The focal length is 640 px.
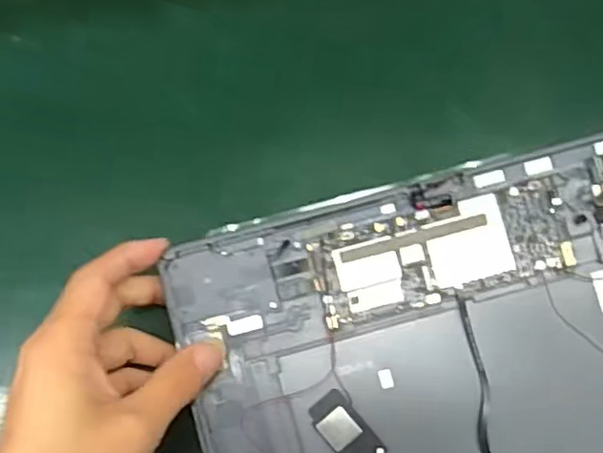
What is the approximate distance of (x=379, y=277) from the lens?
30.7 cm

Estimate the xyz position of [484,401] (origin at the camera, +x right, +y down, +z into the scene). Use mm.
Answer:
(88, 84, 292)

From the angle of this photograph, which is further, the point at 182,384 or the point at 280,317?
the point at 280,317

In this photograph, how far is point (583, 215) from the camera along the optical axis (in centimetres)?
30.5

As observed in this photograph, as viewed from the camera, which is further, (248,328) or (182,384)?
(248,328)

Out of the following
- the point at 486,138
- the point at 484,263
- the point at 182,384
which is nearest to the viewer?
the point at 182,384

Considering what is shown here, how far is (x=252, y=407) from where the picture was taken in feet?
0.990

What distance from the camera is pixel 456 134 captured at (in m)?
0.363

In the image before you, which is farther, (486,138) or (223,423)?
(486,138)

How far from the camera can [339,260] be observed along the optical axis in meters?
0.311

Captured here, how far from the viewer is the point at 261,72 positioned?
1.233 ft

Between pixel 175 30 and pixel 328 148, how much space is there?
10.2 cm

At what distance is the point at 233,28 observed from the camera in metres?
0.378

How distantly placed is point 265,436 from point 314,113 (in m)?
0.180

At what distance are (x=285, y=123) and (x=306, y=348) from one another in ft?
0.440

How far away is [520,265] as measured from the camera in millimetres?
303

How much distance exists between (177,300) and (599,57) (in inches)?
10.69

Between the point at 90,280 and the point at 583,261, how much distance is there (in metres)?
0.228

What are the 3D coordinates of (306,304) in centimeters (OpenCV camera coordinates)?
(0.3, 3.8, 30.9)

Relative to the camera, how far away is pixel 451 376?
0.298 meters

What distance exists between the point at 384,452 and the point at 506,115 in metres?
0.202

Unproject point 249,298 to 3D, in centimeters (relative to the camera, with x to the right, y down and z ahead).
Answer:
(-2.4, 3.6, 31.1)

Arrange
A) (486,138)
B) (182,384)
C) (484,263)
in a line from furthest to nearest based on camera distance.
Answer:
(486,138), (484,263), (182,384)
